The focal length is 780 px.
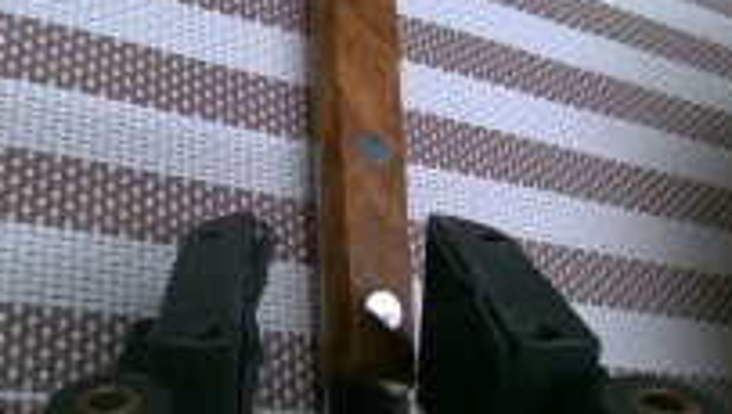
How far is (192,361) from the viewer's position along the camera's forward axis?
0.069 meters

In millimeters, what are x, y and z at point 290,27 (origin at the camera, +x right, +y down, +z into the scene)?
(-14, -32, 139)

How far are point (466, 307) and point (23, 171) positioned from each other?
6.3 cm

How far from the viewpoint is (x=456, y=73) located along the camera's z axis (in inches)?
6.20

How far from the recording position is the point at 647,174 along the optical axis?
0.174 meters

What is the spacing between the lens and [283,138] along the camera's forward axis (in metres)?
0.128

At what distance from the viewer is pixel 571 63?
0.178 metres

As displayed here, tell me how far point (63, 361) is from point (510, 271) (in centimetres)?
5.6

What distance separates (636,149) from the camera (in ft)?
0.579

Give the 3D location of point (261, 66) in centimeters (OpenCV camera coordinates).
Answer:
(-1.8, -2.4, 13.3)

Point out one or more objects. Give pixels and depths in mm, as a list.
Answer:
- striped mat (109, 84): 116 mm

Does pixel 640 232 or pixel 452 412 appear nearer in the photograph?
pixel 452 412

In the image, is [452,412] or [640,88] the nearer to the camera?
[452,412]

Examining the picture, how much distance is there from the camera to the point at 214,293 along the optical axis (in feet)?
0.253

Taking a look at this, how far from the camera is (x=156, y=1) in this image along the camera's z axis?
0.128 m

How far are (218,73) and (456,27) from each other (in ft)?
0.189

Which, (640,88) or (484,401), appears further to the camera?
(640,88)

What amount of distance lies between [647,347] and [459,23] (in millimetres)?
73
